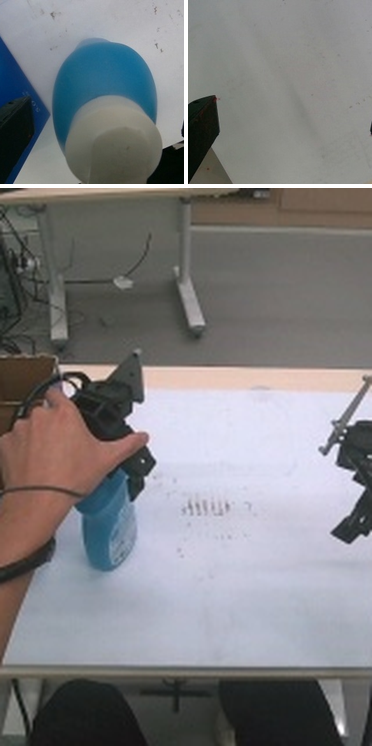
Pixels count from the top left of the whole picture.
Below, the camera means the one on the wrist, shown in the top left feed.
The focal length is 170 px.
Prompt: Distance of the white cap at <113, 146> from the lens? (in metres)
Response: ~0.044 m

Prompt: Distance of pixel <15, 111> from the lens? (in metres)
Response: ~0.079 m

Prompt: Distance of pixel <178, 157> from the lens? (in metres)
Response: ~0.464 m

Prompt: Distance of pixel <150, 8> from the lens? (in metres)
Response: ~0.210 m

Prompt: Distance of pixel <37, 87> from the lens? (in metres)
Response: ~0.234 m

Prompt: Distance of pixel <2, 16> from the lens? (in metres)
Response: ~0.205 m

